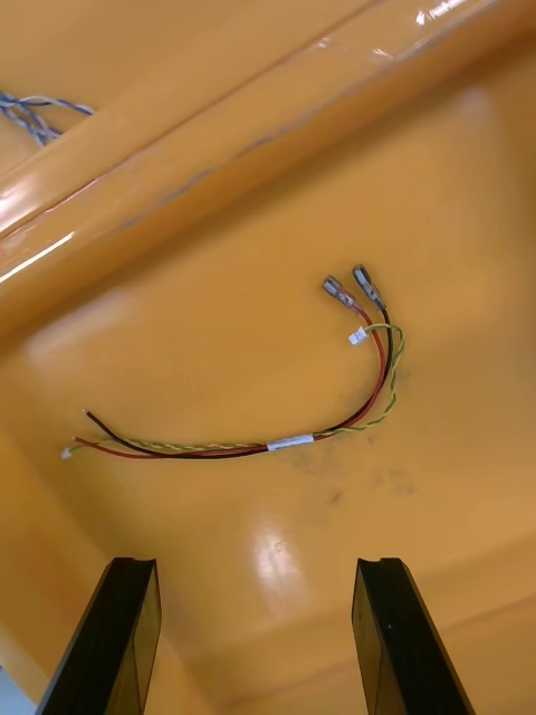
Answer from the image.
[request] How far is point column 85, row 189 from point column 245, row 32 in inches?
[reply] About 2.5 in
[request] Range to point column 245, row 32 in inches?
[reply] About 4.7 in
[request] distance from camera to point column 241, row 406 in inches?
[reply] About 8.7 in
